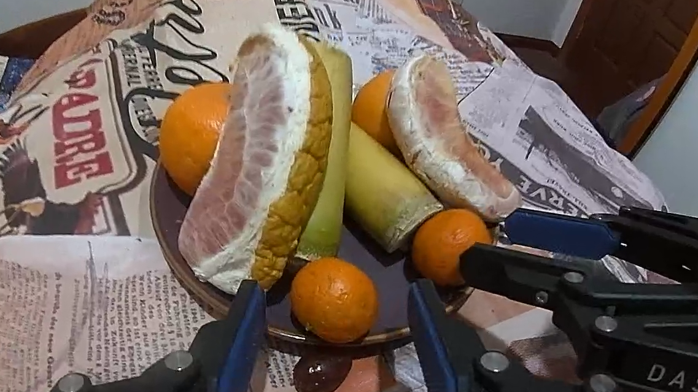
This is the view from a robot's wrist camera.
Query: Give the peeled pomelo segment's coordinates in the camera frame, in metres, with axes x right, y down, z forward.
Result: (0.049, -0.026, 0.183)
